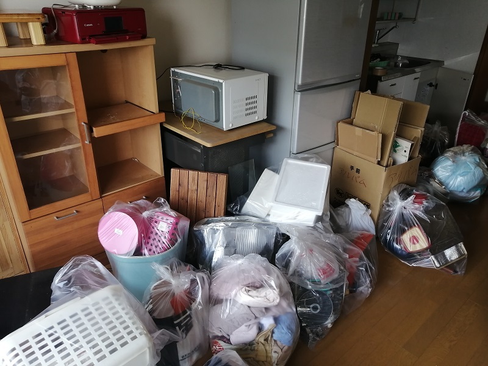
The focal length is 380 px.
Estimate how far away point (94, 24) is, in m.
1.923
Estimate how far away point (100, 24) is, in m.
1.923
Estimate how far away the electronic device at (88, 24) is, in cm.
199.3
